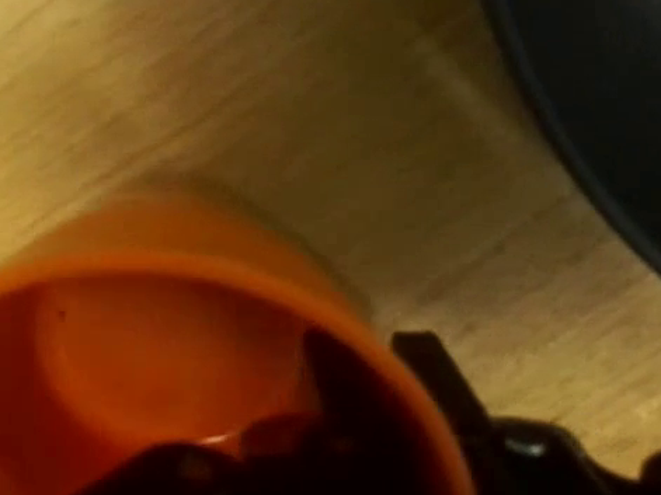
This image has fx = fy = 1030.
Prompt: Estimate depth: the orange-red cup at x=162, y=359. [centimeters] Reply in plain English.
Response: The range from the camera to the orange-red cup at x=162, y=359 is 20.1 centimeters.

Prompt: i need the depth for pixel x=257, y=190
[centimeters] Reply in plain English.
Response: From the lens, pixel x=257, y=190 is about 19.4 centimeters away.

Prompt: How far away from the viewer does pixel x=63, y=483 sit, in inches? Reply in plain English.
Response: Pixel x=63, y=483 has a depth from the camera of 7.5 inches.

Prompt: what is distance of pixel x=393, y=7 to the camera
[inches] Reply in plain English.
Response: Seen from the camera, pixel x=393, y=7 lies at a depth of 7.4 inches.

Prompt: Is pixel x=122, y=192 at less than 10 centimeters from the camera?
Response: no

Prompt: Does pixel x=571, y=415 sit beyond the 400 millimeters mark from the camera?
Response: no

